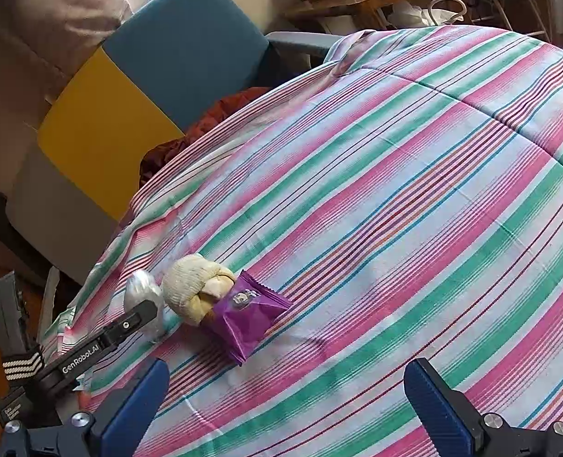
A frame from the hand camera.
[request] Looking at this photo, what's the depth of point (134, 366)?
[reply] It's about 10.1 in away.
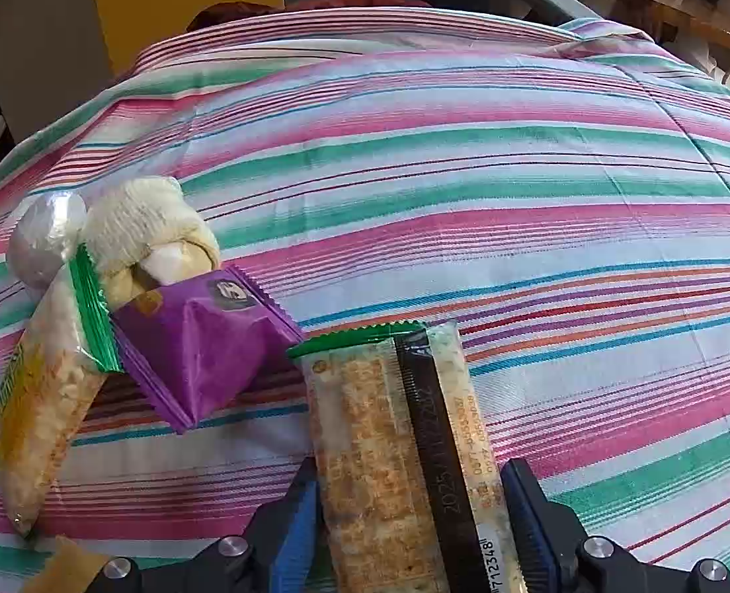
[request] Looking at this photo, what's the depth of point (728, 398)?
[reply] It's about 4.3 in away.
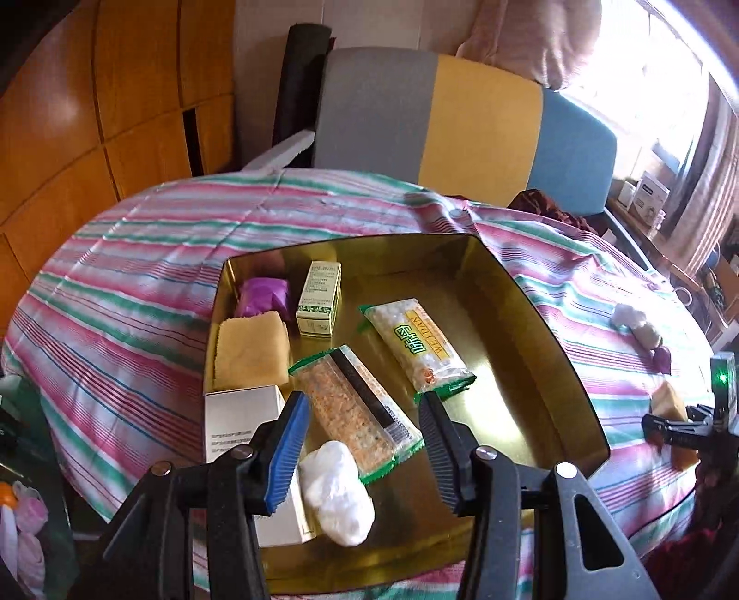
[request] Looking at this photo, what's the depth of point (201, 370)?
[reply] It's about 8.8 in away.
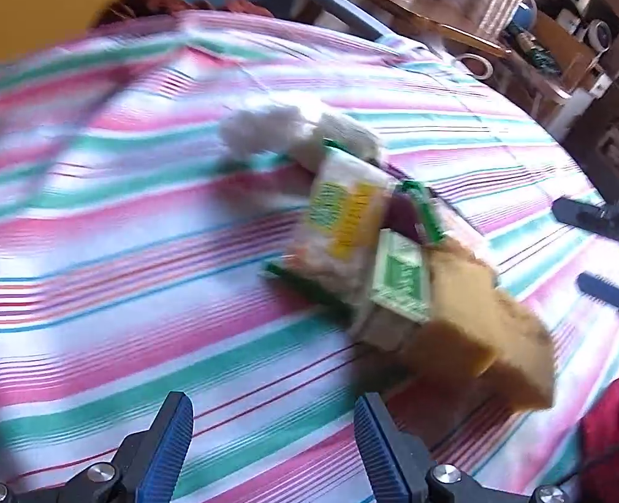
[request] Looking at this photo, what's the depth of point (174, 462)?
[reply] It's about 3.1 in away.
